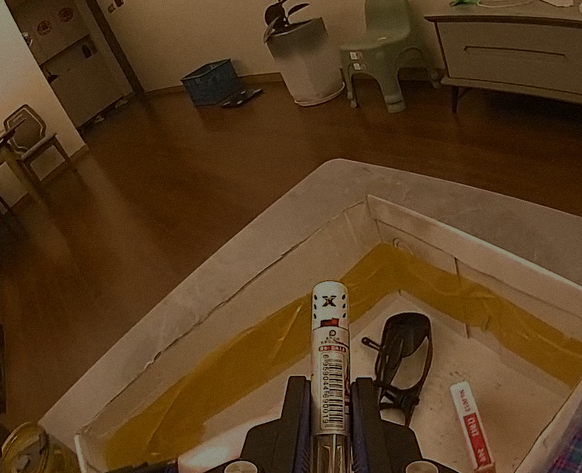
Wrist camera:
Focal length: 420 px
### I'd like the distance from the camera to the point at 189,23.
10.5 ft

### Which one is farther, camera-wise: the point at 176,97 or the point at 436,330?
the point at 176,97

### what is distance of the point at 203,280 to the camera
1.9 ft

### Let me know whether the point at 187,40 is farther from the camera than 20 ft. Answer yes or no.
no

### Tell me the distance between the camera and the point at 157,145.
9.7 ft

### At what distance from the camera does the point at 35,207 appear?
11.2 ft

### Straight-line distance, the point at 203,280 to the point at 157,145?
8.7 ft

